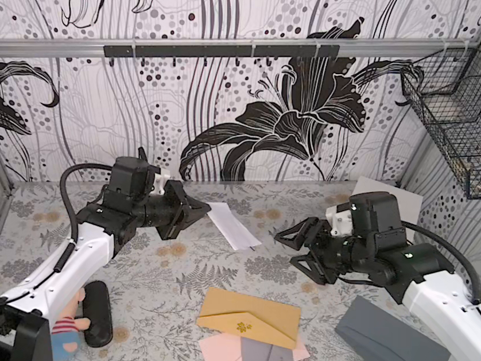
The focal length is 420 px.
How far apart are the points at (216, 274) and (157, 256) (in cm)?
15.8
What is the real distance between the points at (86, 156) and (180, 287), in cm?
47.4
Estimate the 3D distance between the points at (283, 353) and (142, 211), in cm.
44.9
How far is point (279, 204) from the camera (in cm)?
118.1
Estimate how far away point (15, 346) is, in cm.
45.9
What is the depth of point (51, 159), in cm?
120.4
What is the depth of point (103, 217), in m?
0.637
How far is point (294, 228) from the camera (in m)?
0.754
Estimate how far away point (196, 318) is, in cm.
95.4
